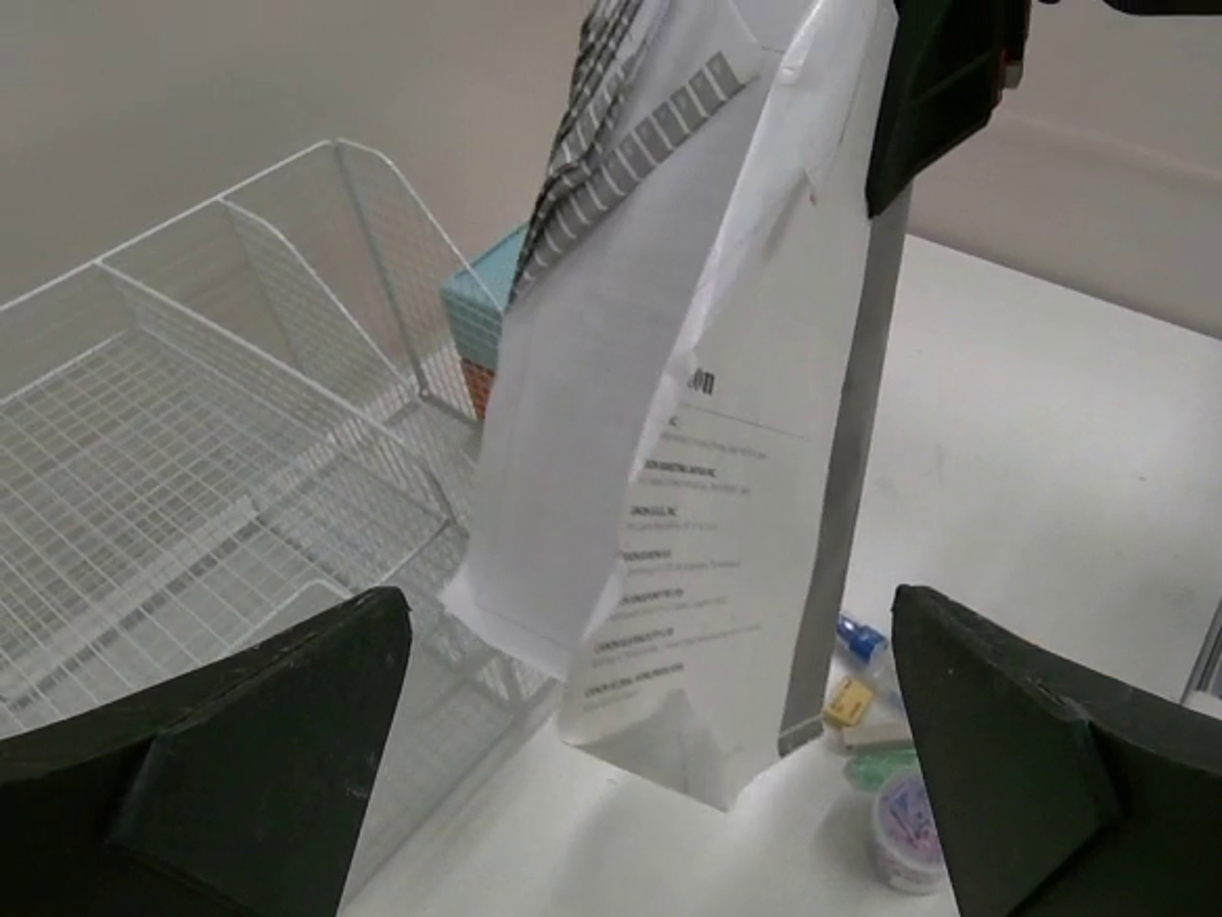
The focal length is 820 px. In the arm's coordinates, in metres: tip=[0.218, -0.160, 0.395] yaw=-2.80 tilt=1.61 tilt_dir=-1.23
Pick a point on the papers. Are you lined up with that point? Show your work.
Papers: pixel (691, 398)
Spot straight below the gripper: below the image
Gap right in the image ≈ 0.010 m
Gap up in the image ≈ 0.058 m
Image right, in the arm's axes = (cos(yaw), sin(yaw)) = (cos(-2.80), sin(-2.80)) = (-0.942, -0.335)
Image up, in the arm's axes = (-sin(yaw), cos(yaw)) = (0.335, -0.942)
Move = gap right * image right + gap up * image up = 0.010 * (-0.942, -0.335) + 0.058 * (0.335, -0.942) = (0.010, -0.058) m
New position = tip + move = (0.218, -0.160) + (0.010, -0.058) = (0.228, -0.218) m
Distance to move = sqrt(0.010^2 + (-0.058)^2) = 0.059 m
Lined up (within 0.02 m)? 0.059 >= 0.02, so no
